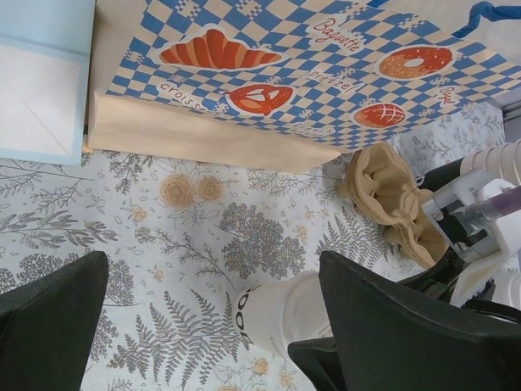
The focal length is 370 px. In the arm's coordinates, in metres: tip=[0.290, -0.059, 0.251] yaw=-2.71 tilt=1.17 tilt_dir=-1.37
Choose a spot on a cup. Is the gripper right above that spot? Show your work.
Cup: pixel (279, 309)
Going straight down, the gripper lands at: (104, 277)
Gap right in the picture ≈ 0.129 m
Gap up in the picture ≈ -0.029 m
Picture right, in the arm's axes = (cos(yaw), sin(yaw)) = (cos(-2.71), sin(-2.71)) = (-0.908, -0.418)
Picture up, in the arm's axes = (-sin(yaw), cos(yaw)) = (0.418, -0.908)
Move = gap right × picture right + gap up × picture up = 0.129 × (-0.908, -0.418) + (-0.029) × (0.418, -0.908) = (-0.129, -0.028) m
Target = tip + move = (0.290, -0.059) + (-0.129, -0.028) = (0.161, -0.087) m
Length of the move = √((-0.129)² + (-0.028)²) = 0.132 m
Lined up (within 0.02 m)? 0.132 ≥ 0.02, so no
